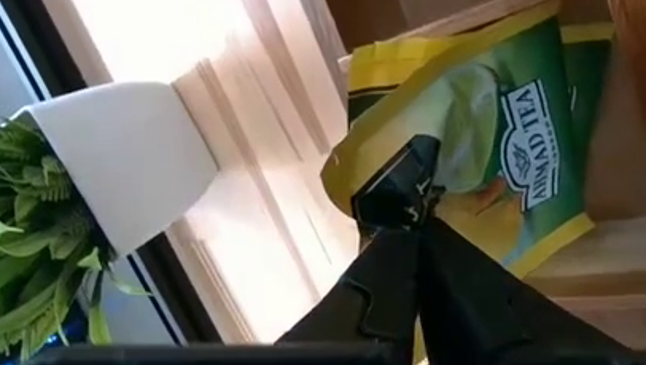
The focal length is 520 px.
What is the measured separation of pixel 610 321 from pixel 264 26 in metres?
0.166

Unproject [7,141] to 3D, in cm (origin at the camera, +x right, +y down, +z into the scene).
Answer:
(-10.7, -1.4, 18.6)

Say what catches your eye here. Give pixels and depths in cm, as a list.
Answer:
- yellow-green packet (511, 136): 11.5 cm

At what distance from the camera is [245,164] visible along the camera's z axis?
248 mm

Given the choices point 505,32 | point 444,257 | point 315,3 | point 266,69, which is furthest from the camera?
point 266,69

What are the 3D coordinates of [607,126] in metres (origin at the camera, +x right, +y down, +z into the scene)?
(0.085, -0.017, 0.146)

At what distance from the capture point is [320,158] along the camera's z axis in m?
0.220

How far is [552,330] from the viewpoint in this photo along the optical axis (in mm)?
60

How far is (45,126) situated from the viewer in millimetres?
193

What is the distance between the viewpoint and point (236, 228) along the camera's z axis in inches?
10.77

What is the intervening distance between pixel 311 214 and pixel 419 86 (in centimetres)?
13.8

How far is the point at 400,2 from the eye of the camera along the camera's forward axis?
6.45 inches

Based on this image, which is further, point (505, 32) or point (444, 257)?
point (505, 32)

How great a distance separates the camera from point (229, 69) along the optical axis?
0.227 meters

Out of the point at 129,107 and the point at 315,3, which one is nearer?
the point at 315,3

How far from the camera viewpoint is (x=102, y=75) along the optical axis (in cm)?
28.0

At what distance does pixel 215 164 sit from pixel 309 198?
54 mm

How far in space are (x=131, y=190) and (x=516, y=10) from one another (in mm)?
162
